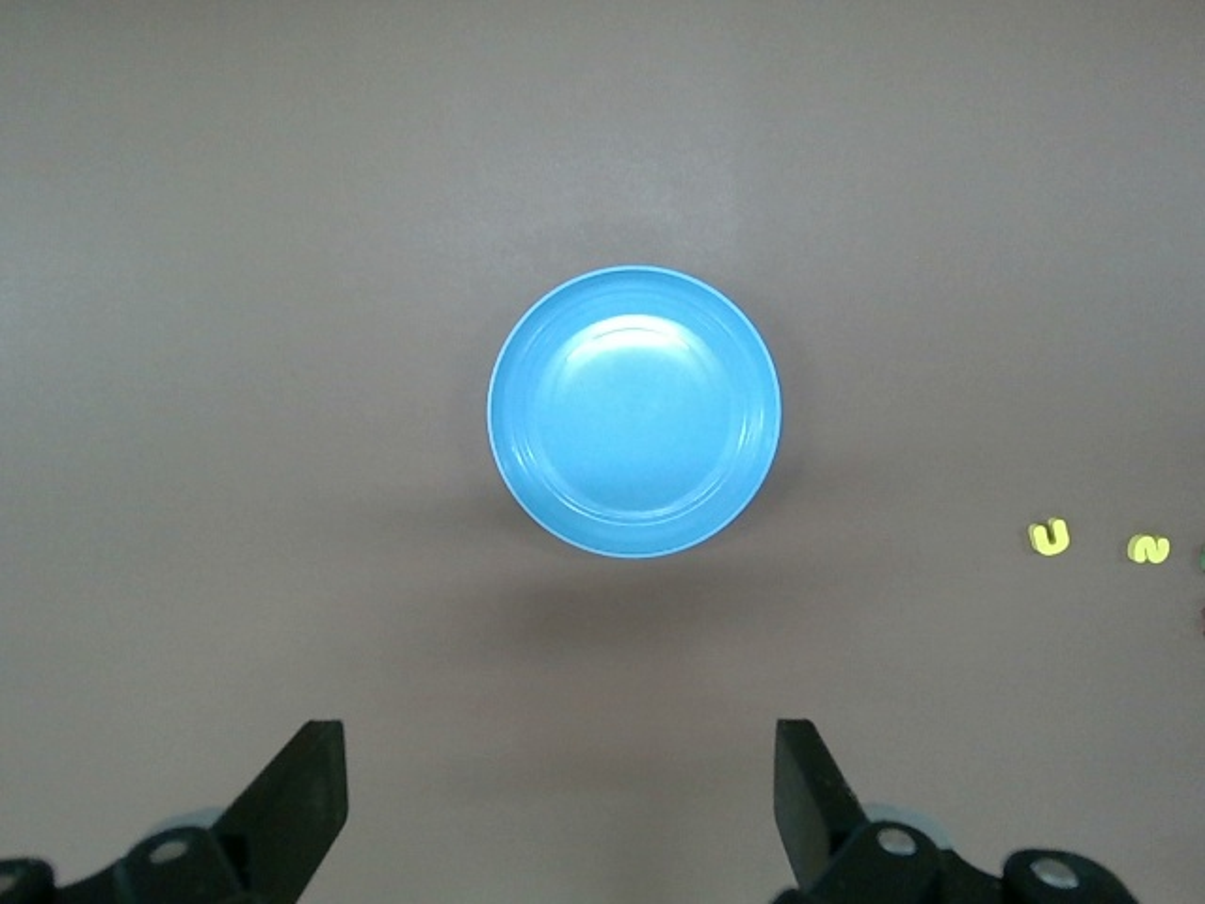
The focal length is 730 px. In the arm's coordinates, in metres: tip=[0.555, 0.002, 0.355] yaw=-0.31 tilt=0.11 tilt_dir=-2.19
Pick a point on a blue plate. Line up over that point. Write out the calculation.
Blue plate: at (633, 413)
Where the gripper would land: (610, 453)
Offset right in the image ≈ 0.016 m
Offset up in the image ≈ 0.027 m
Image right, in the arm's axes = (cos(yaw), sin(yaw)) = (cos(-0.31), sin(-0.31)) = (0.952, -0.305)
Image up, in the arm's axes = (-sin(yaw), cos(yaw)) = (0.305, 0.952)
Move = offset right × image right + offset up × image up = 0.016 × (0.952, -0.305) + 0.027 × (0.305, 0.952) = (0.023, 0.021) m
Target = tip + move = (0.555, 0.002) + (0.023, 0.021) = (0.578, 0.023) m
Length of the move = √(0.023² + 0.021²) = 0.031 m
Already lined up (within 0.02 m)? 0.031 ≥ 0.02, so no
